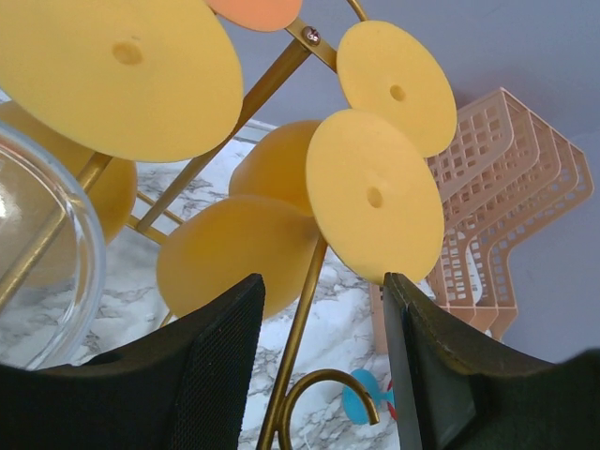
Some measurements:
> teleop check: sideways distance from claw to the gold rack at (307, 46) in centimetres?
0.8 centimeters to the left
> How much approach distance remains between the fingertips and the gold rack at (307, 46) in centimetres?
about 10.0 centimeters
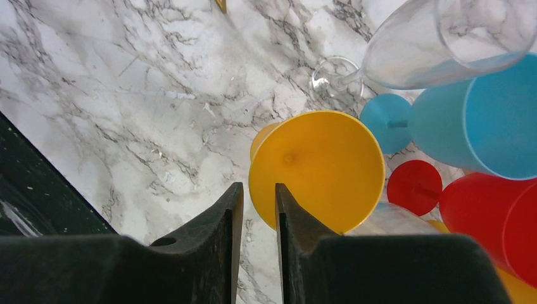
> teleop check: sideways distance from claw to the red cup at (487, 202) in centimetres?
16.8 centimeters to the right
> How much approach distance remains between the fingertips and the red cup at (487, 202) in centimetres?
about 2.1 centimeters
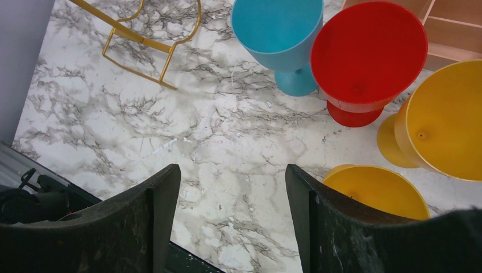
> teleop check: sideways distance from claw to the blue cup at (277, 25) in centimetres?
4.5 centimeters to the right
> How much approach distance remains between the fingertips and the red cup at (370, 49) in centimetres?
about 12.3 centimeters
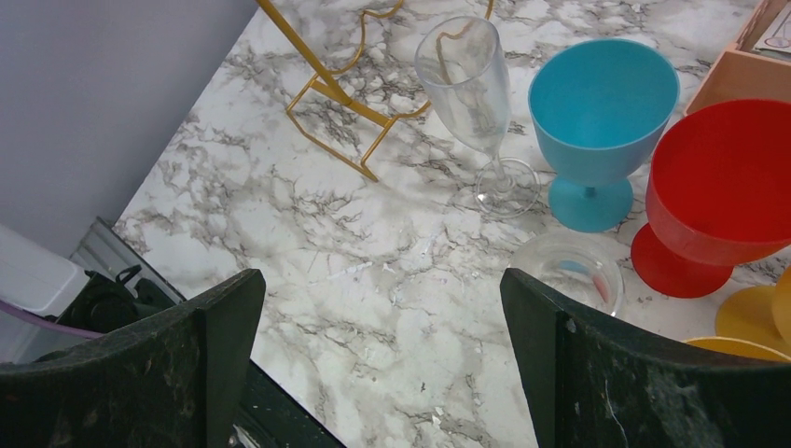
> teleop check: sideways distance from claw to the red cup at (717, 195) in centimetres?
21.9 centimeters to the right
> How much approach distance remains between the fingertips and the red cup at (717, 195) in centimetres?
about 10.6 centimeters
